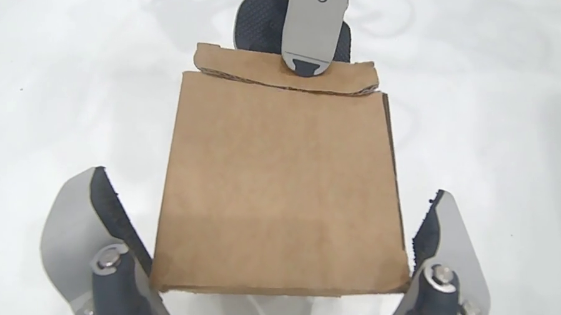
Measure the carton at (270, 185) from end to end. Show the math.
Real size ≈ 7.9 cm
Edges: (166, 180), (397, 192)
Size in pixels = √((397 − 166)² + (192 − 180)²) = 231 px
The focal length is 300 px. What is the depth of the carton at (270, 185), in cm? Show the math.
Distance from the camera = focal length × real size ÷ size in pixels = 300 × 7.9 ÷ 231 = 10.3 cm
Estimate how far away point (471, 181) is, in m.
0.206
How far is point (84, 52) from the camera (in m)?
0.207
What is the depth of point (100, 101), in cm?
19.5
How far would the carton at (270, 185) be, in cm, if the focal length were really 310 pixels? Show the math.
Distance from the camera = focal length × real size ÷ size in pixels = 310 × 7.9 ÷ 231 = 10.6 cm
